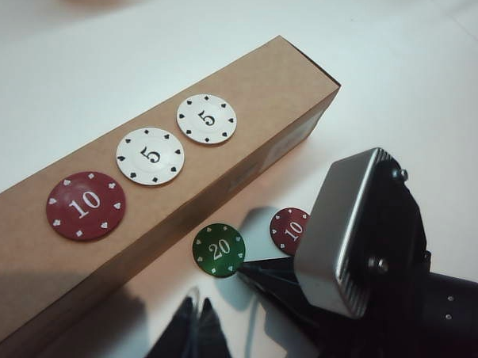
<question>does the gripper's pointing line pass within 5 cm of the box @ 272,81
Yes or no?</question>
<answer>Yes</answer>
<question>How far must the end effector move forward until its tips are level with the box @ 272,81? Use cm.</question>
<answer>19.2 cm</answer>
